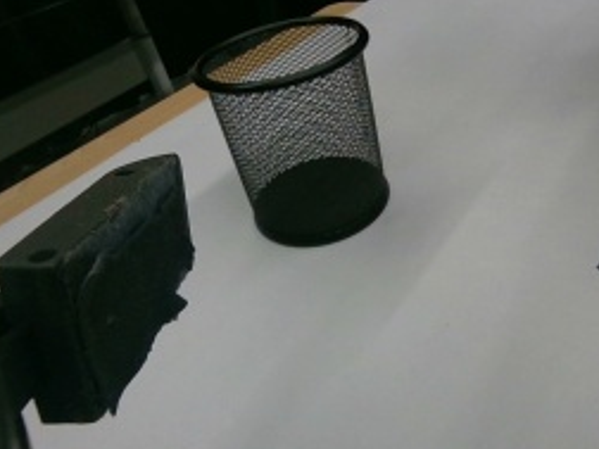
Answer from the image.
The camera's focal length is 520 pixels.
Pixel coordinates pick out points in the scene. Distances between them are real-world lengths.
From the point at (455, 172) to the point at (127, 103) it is 218.3 cm.
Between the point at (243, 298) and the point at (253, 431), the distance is 7.6 cm.
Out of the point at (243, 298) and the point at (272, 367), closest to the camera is the point at (272, 367).
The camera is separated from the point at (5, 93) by 165.1 cm.
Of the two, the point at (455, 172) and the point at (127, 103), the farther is the point at (127, 103).
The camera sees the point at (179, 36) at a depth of 237.2 cm.
